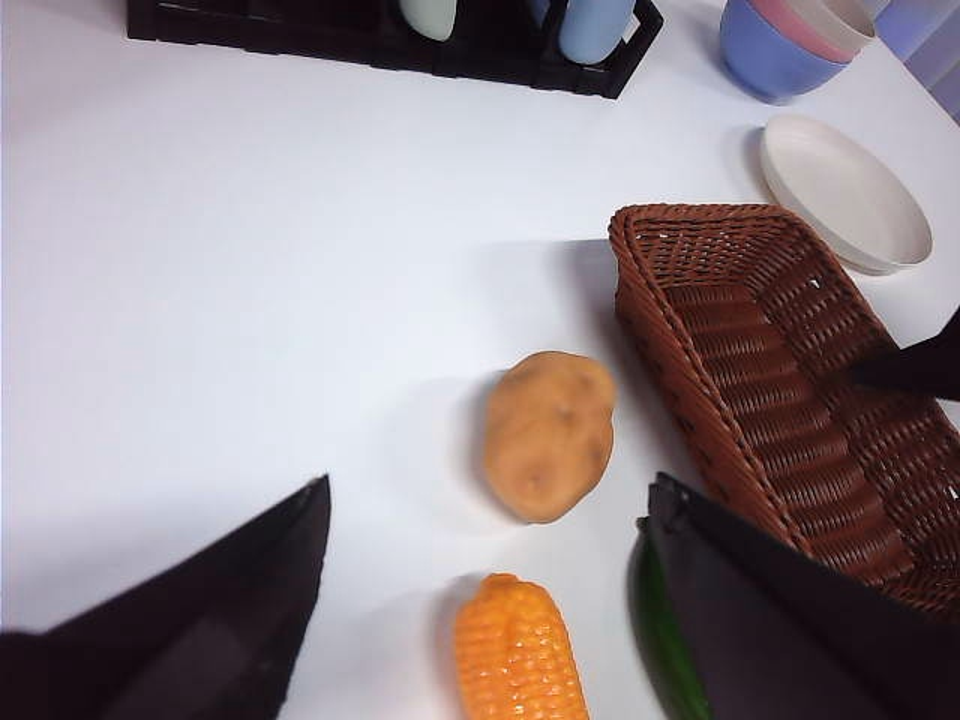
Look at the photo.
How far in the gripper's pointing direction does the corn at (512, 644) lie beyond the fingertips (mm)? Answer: 90 mm
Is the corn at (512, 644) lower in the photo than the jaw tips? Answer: yes
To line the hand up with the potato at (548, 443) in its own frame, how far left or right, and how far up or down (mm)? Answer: right 27 mm and down 76 mm
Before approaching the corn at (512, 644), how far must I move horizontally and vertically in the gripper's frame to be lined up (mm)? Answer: right 8 mm and down 120 mm
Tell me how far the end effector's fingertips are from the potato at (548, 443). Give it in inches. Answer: 7.4 in
